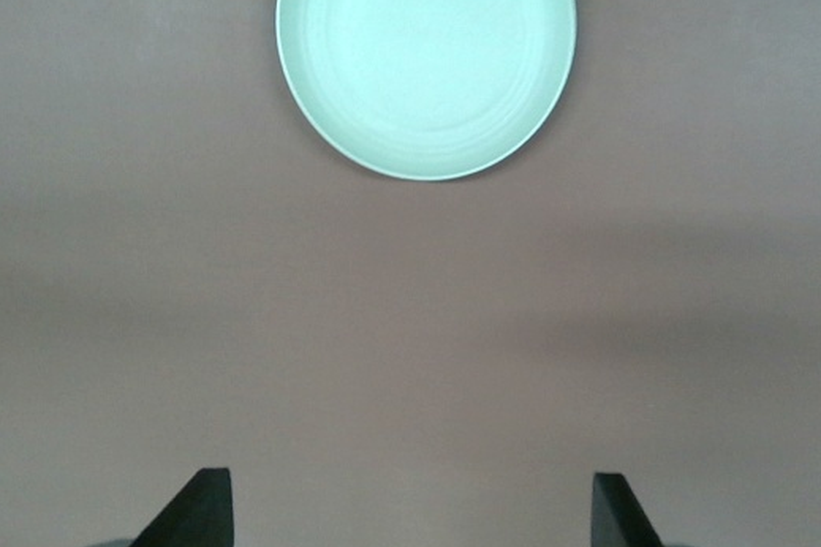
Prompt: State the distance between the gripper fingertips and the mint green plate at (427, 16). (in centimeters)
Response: 40.4 centimeters away.

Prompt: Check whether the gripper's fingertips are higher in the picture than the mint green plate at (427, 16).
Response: No.

